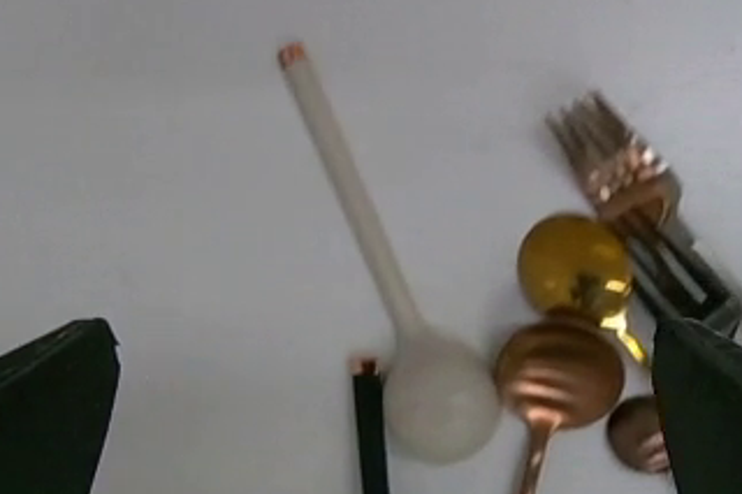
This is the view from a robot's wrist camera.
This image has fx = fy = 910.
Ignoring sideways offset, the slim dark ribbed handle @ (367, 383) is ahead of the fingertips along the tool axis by 101 mm.
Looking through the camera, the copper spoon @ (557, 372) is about 339 mm away.
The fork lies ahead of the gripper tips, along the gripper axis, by 156 mm.
